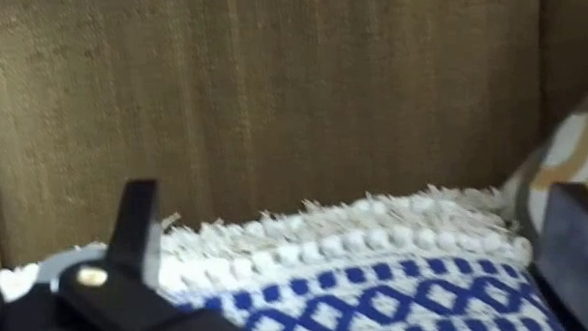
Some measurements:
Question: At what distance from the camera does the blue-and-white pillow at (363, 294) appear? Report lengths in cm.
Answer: Approximately 53.8 centimetres.

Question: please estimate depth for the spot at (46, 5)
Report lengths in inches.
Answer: Approximately 22.4 inches.

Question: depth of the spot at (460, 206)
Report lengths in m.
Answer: Approximately 0.644 metres.

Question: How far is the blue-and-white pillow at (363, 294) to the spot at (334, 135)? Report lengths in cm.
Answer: Approximately 16.3 centimetres.

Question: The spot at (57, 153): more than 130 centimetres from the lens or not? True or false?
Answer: False.

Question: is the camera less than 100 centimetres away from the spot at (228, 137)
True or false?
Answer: True.

